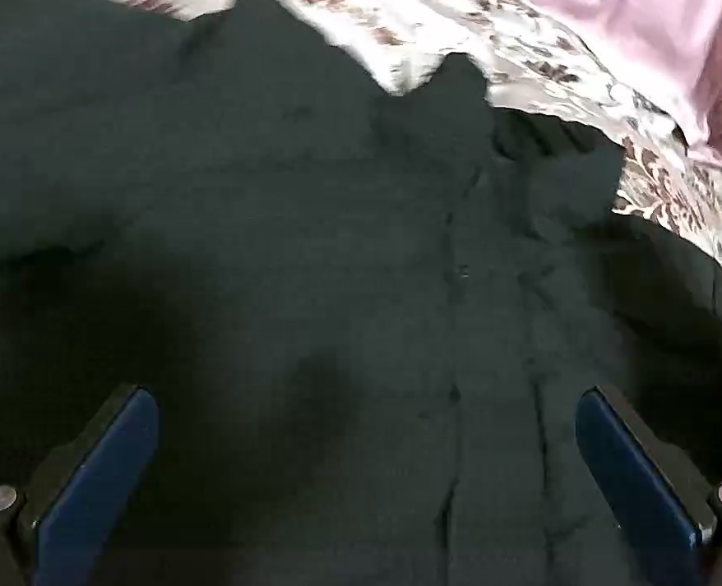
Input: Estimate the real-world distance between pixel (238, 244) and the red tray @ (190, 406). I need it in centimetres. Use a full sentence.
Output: I can't answer that: there isn't a red tray in the photo.
Input: Is there a large black button-front garment in this image?
Output: Yes.
Input: What distance is pixel (459, 581) from the camera at in centimetres? Use a full sentence.
Output: Judging by eye, pixel (459, 581) is 21.1 centimeters from the camera.
